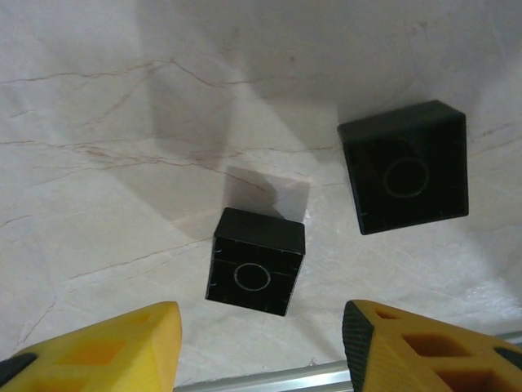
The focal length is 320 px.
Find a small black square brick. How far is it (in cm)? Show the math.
Pixel: (258, 252)
Edges: (245, 307), (265, 215)
Size in pixels = sqrt((265 - 245)^2 + (307 - 215)^2) = 94 px
Actual size: about 3.6 cm
Distance from the camera = focal length * actual size / size in pixels = 320 * 3.6 / 94 = 12.3 cm
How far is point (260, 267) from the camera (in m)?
0.114
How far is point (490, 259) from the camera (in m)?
0.128
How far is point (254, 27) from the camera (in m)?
0.099
